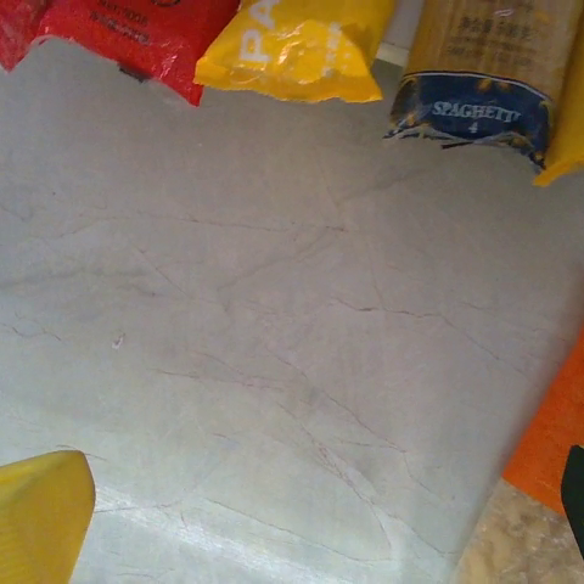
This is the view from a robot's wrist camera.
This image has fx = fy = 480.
**Question:** How far forward along the gripper's axis does the red bag located at [157, 39] sit relative to the gripper's fingertips in cm? A rough figure will do. Digits only.
**Answer:** 20

**Question:** Side of the red bag located at [157, 39] with respect to the end effector: left or right?
**Answer:** left

**Question:** Robot, how far up or down in your own frame do you need to shift to line up with the red bag located at [157, 39] in cm? A rough figure will do. Digits only. Positive means up.
**Answer:** 8

